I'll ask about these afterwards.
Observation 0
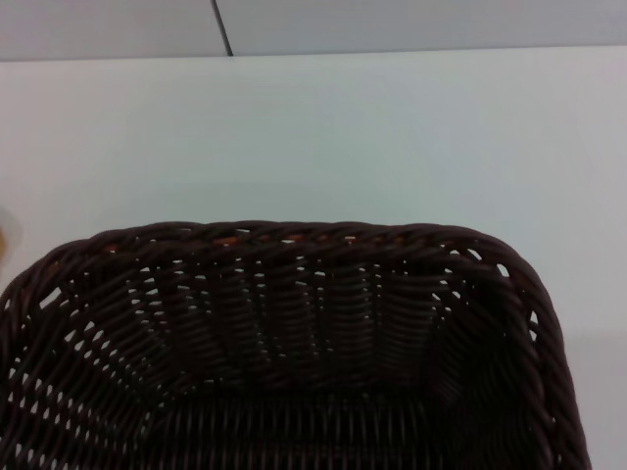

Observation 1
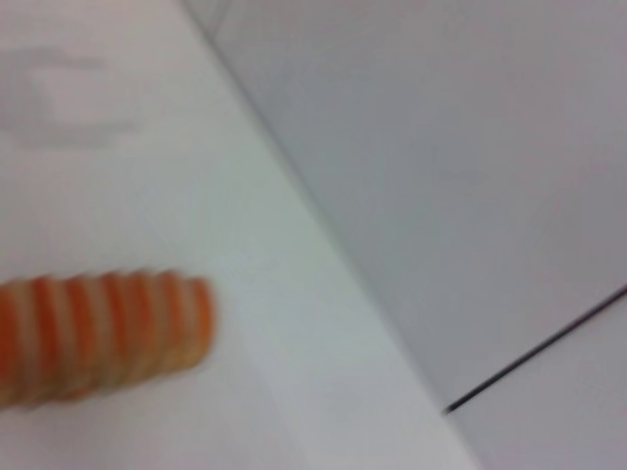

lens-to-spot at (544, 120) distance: 13.8 in.
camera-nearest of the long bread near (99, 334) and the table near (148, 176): The long bread.
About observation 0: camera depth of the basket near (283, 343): 10.7 in.
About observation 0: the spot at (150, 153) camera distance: 15.8 in.
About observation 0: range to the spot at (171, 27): 16.8 in.
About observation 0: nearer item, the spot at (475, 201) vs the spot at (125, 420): The spot at (125, 420).
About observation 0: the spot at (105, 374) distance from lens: 10.5 in.
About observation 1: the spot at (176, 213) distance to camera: 17.1 in.
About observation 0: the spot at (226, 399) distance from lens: 11.9 in.
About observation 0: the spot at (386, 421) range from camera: 11.4 in.
